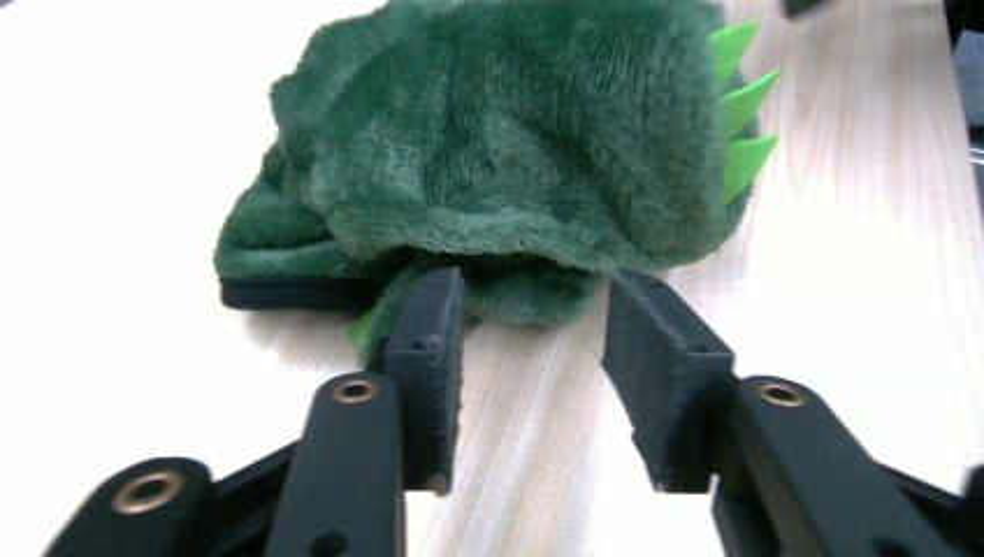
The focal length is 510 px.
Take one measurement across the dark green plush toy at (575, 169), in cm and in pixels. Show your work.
Real size ~ 14.5 cm
Opposite edges: (263, 169), (757, 169)
Size in pixels = 757 - 263 = 494 px
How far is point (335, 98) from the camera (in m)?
0.138
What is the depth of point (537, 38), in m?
0.117
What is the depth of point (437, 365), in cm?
7.4
